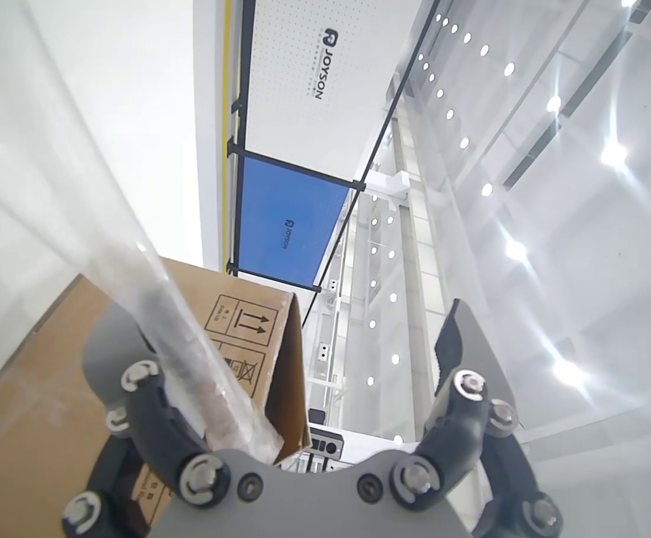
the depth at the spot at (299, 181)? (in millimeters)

Roughly 2488 mm.

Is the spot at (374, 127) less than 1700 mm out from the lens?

No.

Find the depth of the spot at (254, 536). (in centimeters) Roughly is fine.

Looks like 5 cm.

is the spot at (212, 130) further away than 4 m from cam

No.

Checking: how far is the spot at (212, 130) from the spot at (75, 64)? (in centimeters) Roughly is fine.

Around 207 cm, point to point.

